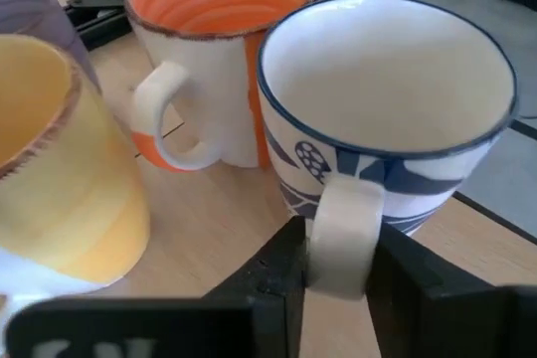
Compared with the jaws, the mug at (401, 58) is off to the right.
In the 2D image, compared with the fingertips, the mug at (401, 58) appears higher.
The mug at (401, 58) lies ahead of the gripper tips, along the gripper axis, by 5.3cm.
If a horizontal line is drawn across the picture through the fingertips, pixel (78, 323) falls below it.
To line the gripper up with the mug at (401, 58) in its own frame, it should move 3.5cm to the right and 5.6cm up.
